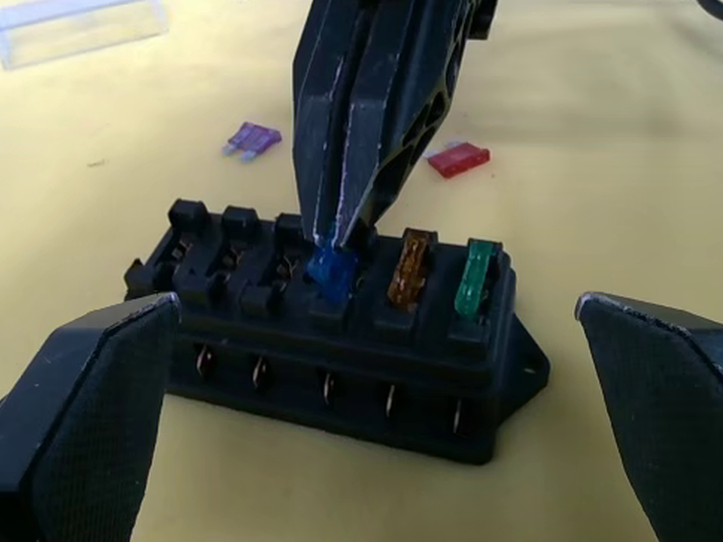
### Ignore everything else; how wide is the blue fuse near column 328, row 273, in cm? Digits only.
1.1

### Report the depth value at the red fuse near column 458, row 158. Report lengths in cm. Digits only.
21.9

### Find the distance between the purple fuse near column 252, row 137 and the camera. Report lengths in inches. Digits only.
9.9

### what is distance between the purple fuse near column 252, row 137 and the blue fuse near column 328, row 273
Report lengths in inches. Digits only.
5.2

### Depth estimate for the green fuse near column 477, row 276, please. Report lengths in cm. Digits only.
12.6

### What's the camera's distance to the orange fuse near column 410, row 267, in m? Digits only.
0.130

